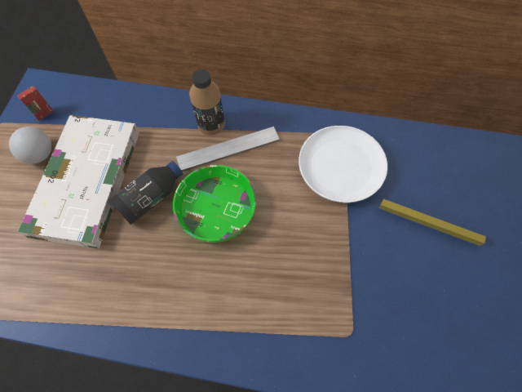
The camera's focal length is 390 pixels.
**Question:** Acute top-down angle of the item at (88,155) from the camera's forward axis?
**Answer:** 11°

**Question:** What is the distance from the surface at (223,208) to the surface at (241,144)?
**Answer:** 13.1 cm

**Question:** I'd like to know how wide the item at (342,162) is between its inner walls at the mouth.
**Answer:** 15.4 cm

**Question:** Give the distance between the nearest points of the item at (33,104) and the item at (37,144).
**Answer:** 5.0 cm

